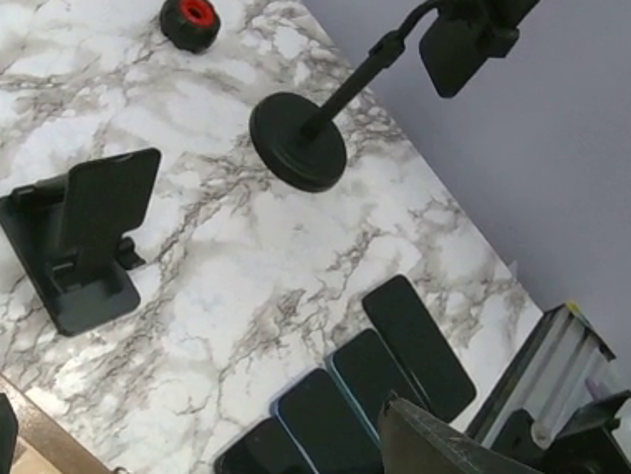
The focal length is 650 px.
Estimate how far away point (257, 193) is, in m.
0.614
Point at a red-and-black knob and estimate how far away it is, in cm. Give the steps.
Pixel: (191, 24)
Edge pixels: (170, 40), (208, 2)
Span in the image = √((208 − 170)² + (40 − 2)²) = 54 px
True span ≈ 5.4 cm
Distance = focal length × true span ÷ span in the image = 650 × 5.4 ÷ 54 = 65.0 cm
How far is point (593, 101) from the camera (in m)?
0.679
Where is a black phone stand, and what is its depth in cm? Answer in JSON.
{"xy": [65, 222], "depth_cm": 40.1}
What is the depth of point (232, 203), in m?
0.593
